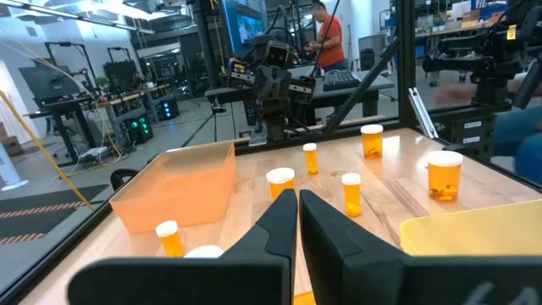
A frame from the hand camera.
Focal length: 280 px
To get the wide white round cap at (446, 159) farther from the gripper, should someone slide it left or right in the camera image? -> Right.
Which direction, left or right, would a camera pan that heads toward the wide white round cap at (446, 159)? -> Right.
